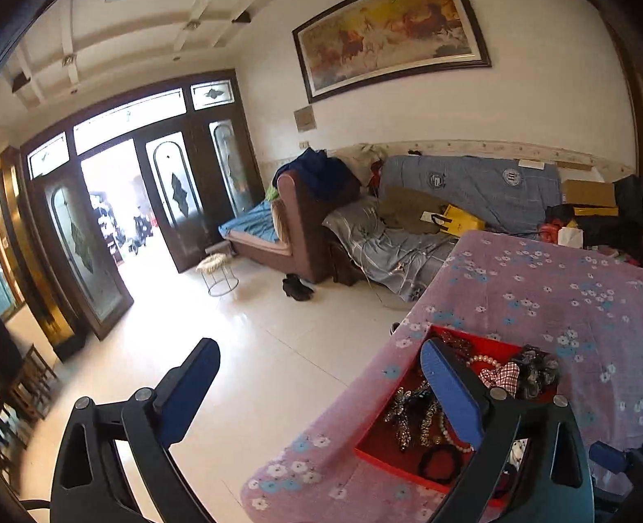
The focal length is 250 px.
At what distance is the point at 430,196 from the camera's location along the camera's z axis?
5.415ft

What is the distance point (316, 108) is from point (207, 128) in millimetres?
1595

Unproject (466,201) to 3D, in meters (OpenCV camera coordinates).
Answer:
(0.980, -0.410, 1.474)

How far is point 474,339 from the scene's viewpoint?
327 millimetres

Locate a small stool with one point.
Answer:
(219, 274)

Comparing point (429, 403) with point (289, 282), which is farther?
point (289, 282)

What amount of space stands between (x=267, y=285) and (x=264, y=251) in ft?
1.134

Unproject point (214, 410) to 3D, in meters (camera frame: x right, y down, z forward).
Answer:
(-0.595, 0.819, 1.126)

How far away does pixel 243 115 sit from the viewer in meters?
3.170

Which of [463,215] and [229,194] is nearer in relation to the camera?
[463,215]

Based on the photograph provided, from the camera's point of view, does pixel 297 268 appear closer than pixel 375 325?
No

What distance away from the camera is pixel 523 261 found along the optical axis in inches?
19.79

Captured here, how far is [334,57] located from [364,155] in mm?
1147

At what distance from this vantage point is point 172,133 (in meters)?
2.546

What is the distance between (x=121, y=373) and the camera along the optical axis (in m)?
1.424

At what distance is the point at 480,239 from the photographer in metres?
0.641

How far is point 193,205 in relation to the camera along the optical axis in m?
2.998

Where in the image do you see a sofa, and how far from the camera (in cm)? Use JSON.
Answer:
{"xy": [483, 193], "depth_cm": 137.7}

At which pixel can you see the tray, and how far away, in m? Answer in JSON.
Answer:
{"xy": [385, 442], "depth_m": 0.245}

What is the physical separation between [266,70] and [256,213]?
1937 mm
